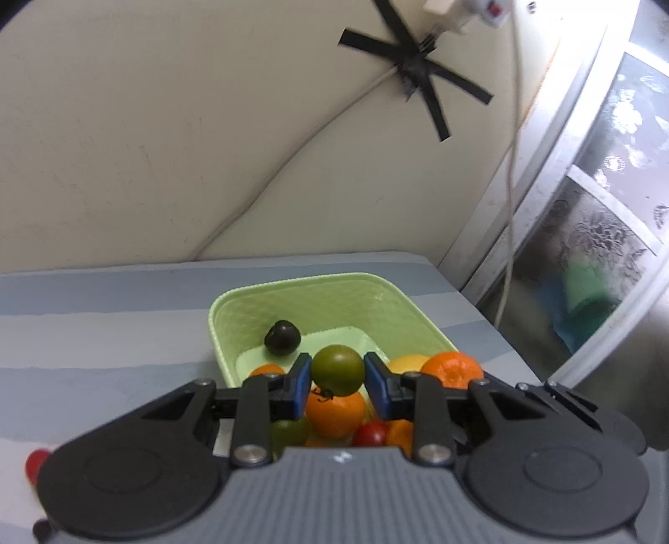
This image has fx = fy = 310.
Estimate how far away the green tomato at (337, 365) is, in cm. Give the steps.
Actual size ~ 2.5 cm
Endpoints: (337, 344), (337, 396)
Size in pixels = 396 - 344 = 52 px
Depth = focal length * actual size / size in pixels = 310 * 2.5 / 52 = 14.9 cm
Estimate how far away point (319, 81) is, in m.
0.233
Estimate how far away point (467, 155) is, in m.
0.384
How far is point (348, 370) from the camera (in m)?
0.140
